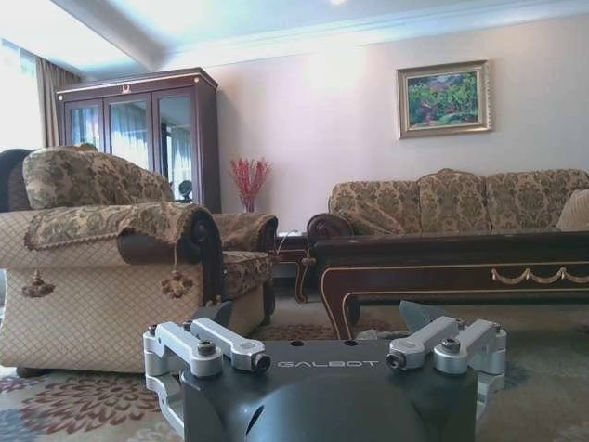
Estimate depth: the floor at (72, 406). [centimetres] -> 119.9 cm, roughly.
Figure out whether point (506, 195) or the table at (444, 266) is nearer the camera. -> The nearer one is the table at (444, 266).
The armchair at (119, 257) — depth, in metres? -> It's 1.238 m away.
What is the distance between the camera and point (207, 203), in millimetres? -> Maybe 3326 mm.
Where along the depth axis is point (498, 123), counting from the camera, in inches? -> The camera is 126.3 in from point (498, 123).
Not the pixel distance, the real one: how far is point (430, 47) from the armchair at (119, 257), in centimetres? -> About 327.2 cm, straight-line.
